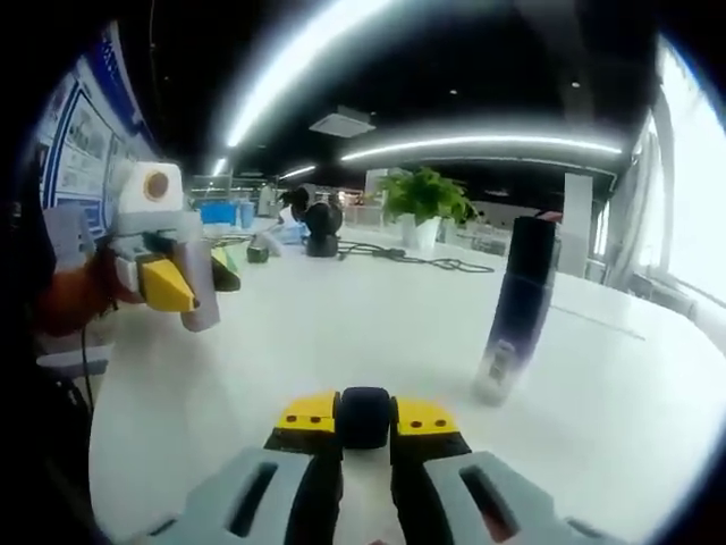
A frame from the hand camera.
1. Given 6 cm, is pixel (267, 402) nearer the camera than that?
No
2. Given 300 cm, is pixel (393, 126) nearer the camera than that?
No
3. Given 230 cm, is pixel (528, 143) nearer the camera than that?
No
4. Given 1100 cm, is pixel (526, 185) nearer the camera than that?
Yes
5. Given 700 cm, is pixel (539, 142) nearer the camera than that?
Yes
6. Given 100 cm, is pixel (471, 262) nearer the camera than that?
Yes
